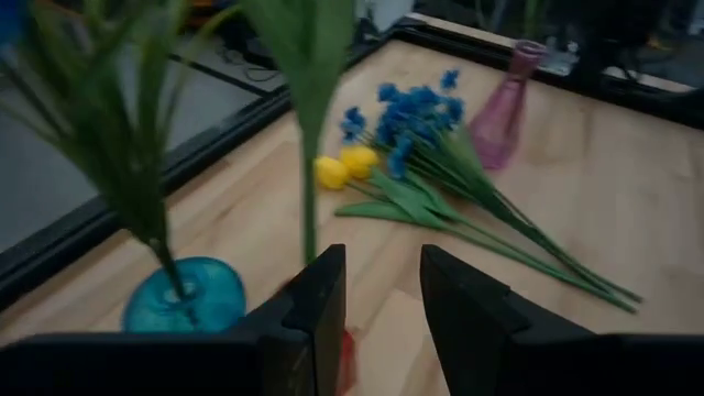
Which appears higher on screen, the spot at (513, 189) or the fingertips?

The spot at (513, 189)

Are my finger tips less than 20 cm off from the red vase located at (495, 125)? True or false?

False

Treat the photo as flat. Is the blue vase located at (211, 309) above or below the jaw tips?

Below

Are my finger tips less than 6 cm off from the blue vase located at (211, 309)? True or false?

False

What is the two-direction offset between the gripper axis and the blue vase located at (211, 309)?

9.4 cm left, 7.5 cm down

